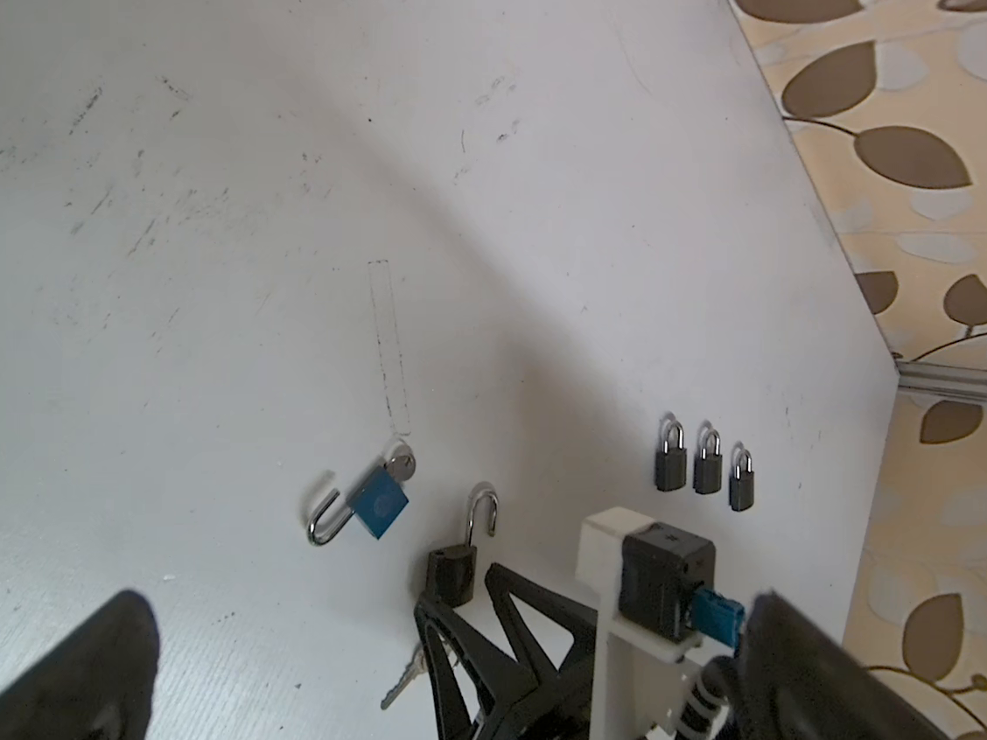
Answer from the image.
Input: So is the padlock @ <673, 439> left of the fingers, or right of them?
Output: Right.
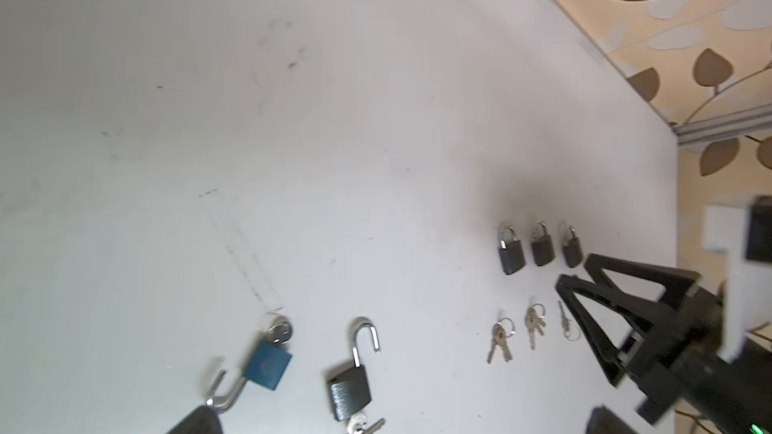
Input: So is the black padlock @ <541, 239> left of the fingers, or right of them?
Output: Right.
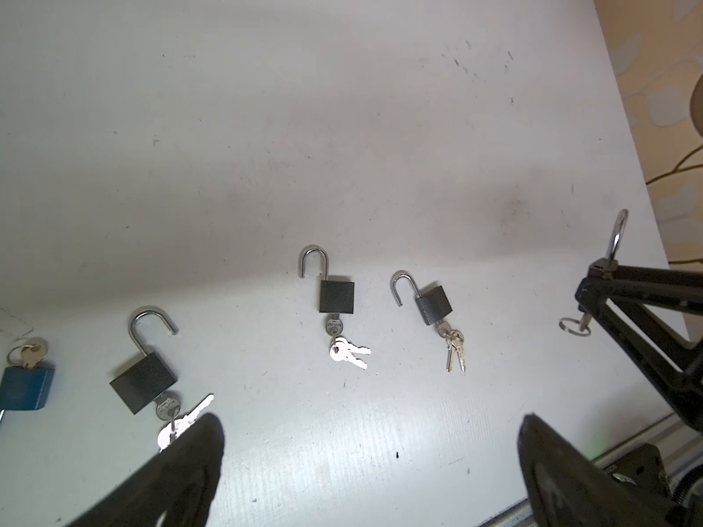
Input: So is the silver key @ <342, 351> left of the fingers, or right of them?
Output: Left.
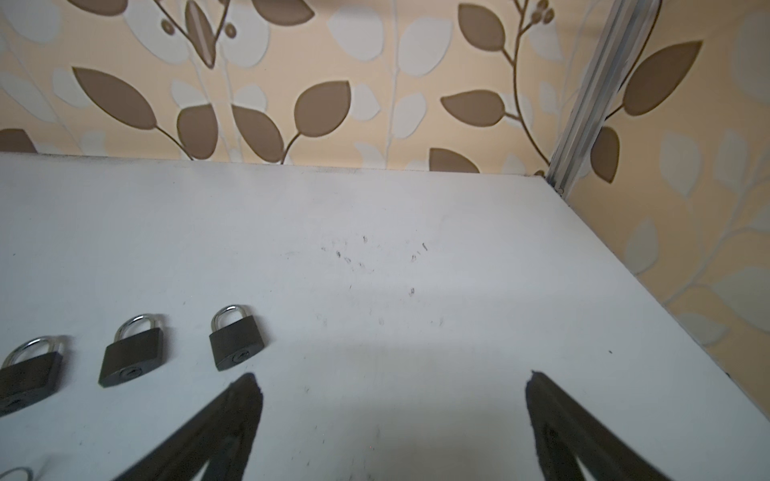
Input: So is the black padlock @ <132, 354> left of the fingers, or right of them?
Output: Left.
